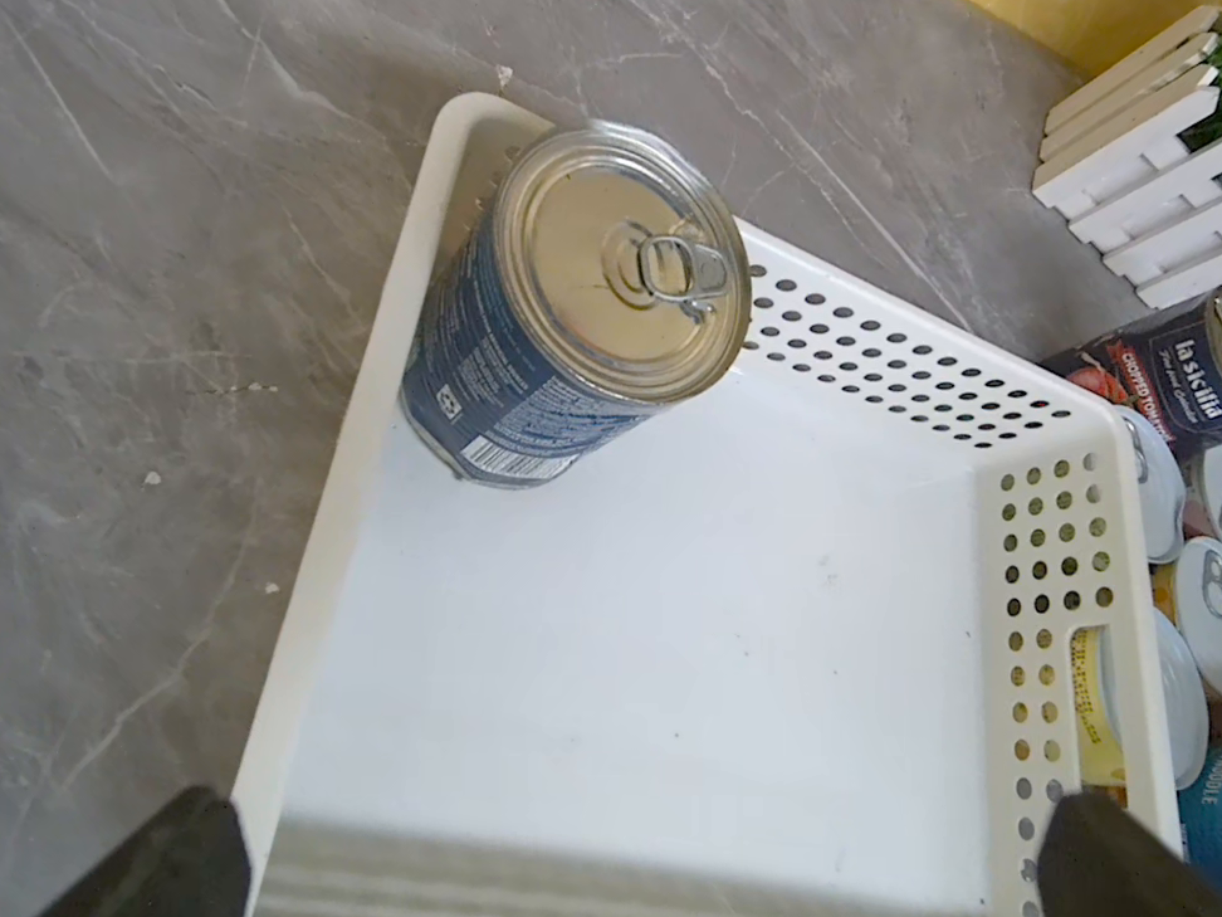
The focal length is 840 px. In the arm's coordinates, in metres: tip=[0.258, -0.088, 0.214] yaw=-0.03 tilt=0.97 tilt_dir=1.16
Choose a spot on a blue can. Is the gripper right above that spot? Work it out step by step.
Blue can: pixel (585, 312)
Where the gripper would land: (314, 778)
Error right in the picture ≈ 0.042 m
Error up in the picture ≈ 0.115 m
Picture right, in the arm's axes = (cos(yaw), sin(yaw)) = (cos(-0.03), sin(-0.03)) = (1.000, -0.030)
Picture up, in the arm's axes = (-sin(yaw), cos(yaw)) = (0.030, 1.000)
Move = error right · picture right + error up · picture up = 0.042 · (1.000, -0.030) + 0.115 · (0.030, 1.000) = (0.045, 0.114) m
Goal = tip + move = (0.258, -0.088) + (0.045, 0.114) = (0.303, 0.026) m
Distance to move = √(0.045² + 0.114²) = 0.123 m
Lined up (within 0.02 m)? 0.123 ≥ 0.02, so no
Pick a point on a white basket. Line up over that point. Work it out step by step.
White basket: pixel (660, 769)
Where the gripper would land: (314, 778)
Error right in the picture ≈ 0.127 m
Error up in the picture ≈ 0.001 m
Picture right, in the arm's axes = (cos(yaw), sin(yaw)) = (cos(-0.03), sin(-0.03)) = (1.000, -0.030)
Picture up, in the arm's axes = (-sin(yaw), cos(yaw)) = (0.030, 1.000)
Move = error right · picture right + error up · picture up = 0.127 · (1.000, -0.030) + 0.001 · (0.030, 1.000) = (0.127, -0.003) m
Goal = tip + move = (0.258, -0.088) + (0.127, -0.003) = (0.385, -0.091) m
Distance to move = √(0.127² + (-0.003)²) = 0.127 m
Lined up already (within 0.02 m)? 0.127 ≥ 0.02, so no
